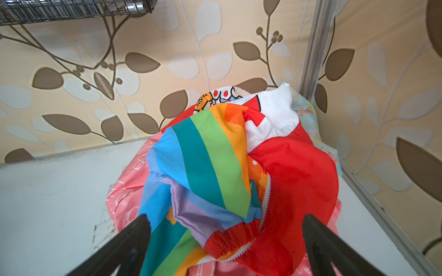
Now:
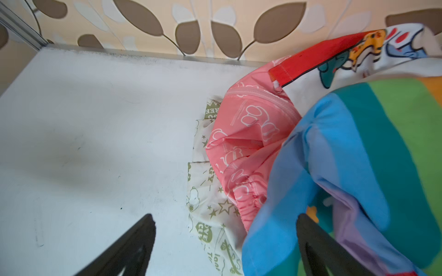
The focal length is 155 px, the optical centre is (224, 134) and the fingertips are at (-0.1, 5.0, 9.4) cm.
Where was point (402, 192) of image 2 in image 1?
[194, 162]
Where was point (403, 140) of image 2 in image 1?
[201, 137]
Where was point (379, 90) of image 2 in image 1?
[194, 118]
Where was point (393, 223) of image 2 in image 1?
[190, 182]
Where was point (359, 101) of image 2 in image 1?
[182, 126]
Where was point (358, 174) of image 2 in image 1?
[169, 161]
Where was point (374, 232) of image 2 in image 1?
[196, 197]
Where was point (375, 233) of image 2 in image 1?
[196, 197]
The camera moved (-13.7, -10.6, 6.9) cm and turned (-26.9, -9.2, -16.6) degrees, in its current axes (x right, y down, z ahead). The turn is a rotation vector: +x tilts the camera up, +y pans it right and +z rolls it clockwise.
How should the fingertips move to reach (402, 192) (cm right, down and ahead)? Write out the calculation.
In image 1: (194, 162)
Lens distortion: small
Corrected for the turn = (194, 162) rotated by (26.9, 9.2, 16.6) degrees = (223, 82)
Parallax in x = 223 - 402 = -179 px
Pixels from centre = 223 - 224 = -1 px
Depth = (focal length * move right - pixels from centre * move ahead) / parallax = (155 * (-13.7) - (-1) * 6.9) / (-179) = (-2123.5 - (-6.9)) / (-179) = -2116.6 / (-179) = 11.8 cm
Right of the camera ~ 13.6 cm
Down from the camera ~ 4.2 cm
From the fingertips = (right, down, depth) - fingertips = (13.6, 4.2, 11.8) - (-0.1, 5.0, 9.4) = (13.7, -0.8, 2.4) cm
Would the fingertips close on that exact spot? no
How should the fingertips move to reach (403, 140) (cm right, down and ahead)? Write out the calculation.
In image 1: (201, 137)
Lens distortion: small
Corrected for the turn = (201, 137) rotated by (26.9, 9.2, 16.6) degrees = (237, 56)
Parallax in x = 237 - 403 = -166 px
Pixels from centre = 237 - 224 = 13 px
Depth = (focal length * move right - pixels from centre * move ahead) / parallax = (155 * (-13.7) - 13 * 6.9) / (-166) = (-2123.5 - 89.7) / (-166) = -2213.2 / (-166) = 13.3 cm
Right of the camera = (x - centre x) * depth / focal length = (403 - 224) * 13.3 / 155 = 15.4 cm
Down from the camera = (y - centre y) * depth / focal length = (140 - 134) * 13.3 / 155 = 0.5 cm
From the fingertips = (right, down, depth) - fingertips = (15.4, 0.5, 13.3) - (-0.1, 5.0, 9.4) = (15.5, -4.5, 3.9) cm
Would the fingertips close on that exact spot? no
